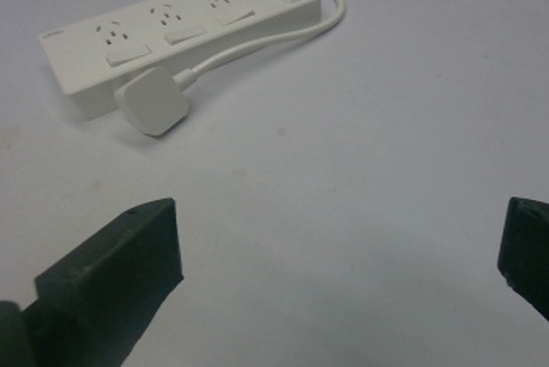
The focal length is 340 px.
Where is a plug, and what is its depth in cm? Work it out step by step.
Position in the image: (153, 101)
Edge pixels: (129, 119), (178, 85)
Size in pixels = sqrt((178 - 129)^2 + (119 - 85)^2) = 60 px
Real size ≈ 3.9 cm
Depth = focal length * real size / size in pixels = 340 * 3.9 / 60 = 22.1 cm
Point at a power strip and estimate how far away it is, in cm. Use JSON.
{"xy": [165, 33], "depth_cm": 25.9}
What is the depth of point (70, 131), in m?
0.238
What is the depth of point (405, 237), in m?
0.189
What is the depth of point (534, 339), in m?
0.158
